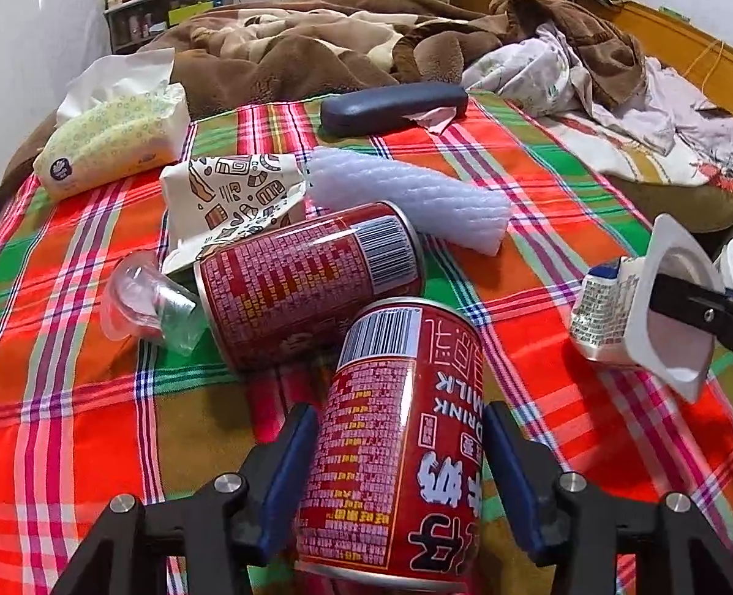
Please tell me the depth of pixel <317, 504> as seen from the camera. Roughly 8.4 cm
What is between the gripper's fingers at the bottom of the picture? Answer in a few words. a red drink can
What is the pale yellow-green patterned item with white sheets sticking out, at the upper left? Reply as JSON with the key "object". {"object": "tissue pack"}
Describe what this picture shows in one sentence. A gripper with dark fingers reaches over a bright plaid cloth scattered with drink cans, a tissue pack, a clear plastic cup, a yogurt-style cup, white foam netting and a dark elongated case, with rumpled blankets behind.
